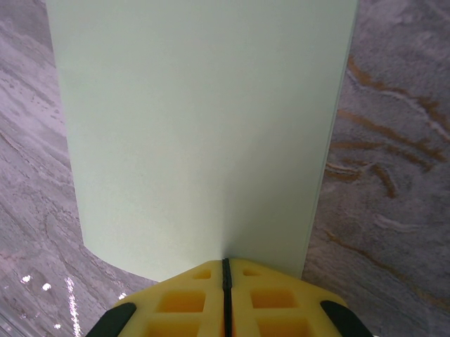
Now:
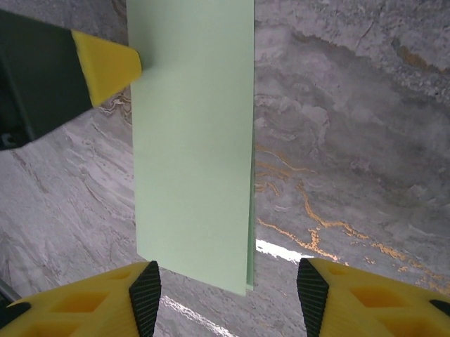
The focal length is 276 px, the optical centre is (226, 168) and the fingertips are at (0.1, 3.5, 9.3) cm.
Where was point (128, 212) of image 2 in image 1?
[64, 173]
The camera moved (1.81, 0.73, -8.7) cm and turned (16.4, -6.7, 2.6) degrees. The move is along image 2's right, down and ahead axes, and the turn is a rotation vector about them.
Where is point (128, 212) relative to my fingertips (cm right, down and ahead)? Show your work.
Match in image 1: (64, 173)
Lens distortion: small
Corrected for the turn = (64, 173) rotated by (-16.4, 6.7, -2.6) degrees = (100, 259)
Parallax in y = 259 - 212 = 47 px
Pixels from centre = 259 - 168 = 91 px
Depth = (focal length * move down - pixels from centre * move ahead) / parallax = (276 * 0.73 - 91 * (-8.7)) / 47 = (201.48 - (-791.7)) / 47 = 993.18 / 47 = 21.1 cm
Right of the camera = (x - centre x) * depth / focal length = (128 - 226) * 21.1 / 276 = -7.5 cm
Down from the camera = (y - centre y) * depth / focal length = (212 - 168) * 21.1 / 276 = 3.4 cm
Offset = (right, down, depth) - fingertips = (-7.5, 3.4, 21.1) - (0.1, 3.5, 9.3) = (-7.6, -0.1, 11.8) cm
If I closed now, would that point be between the fingertips? no
